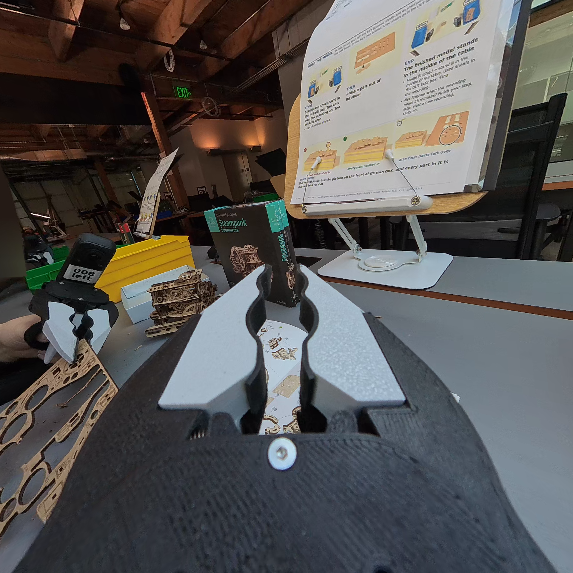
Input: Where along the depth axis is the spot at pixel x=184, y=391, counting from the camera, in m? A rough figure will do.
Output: 0.07 metres
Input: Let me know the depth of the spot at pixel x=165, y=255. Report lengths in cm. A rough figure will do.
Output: 66 centimetres
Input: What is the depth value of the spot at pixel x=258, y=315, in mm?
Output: 104 millimetres
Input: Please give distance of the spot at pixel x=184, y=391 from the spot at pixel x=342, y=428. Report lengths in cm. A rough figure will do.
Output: 4 centimetres
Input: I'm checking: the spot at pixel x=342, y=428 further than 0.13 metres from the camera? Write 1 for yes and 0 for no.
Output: 0
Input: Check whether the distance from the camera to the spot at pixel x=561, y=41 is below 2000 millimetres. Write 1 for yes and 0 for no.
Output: 0
